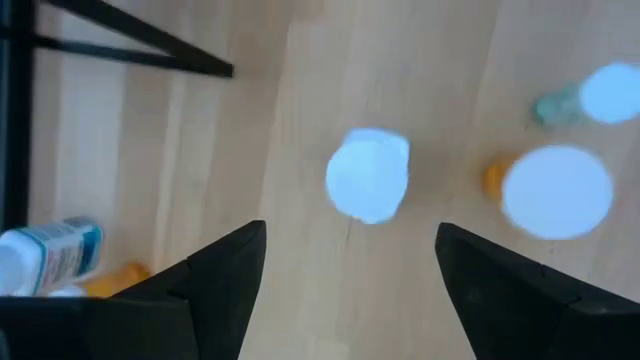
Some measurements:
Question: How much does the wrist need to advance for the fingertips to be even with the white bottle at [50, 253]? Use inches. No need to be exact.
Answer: 5 in

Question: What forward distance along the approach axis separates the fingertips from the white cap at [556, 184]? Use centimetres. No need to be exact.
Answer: 5 cm

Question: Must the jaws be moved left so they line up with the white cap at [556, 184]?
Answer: no

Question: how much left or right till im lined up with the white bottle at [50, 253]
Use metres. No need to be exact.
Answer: 0.22 m to the left

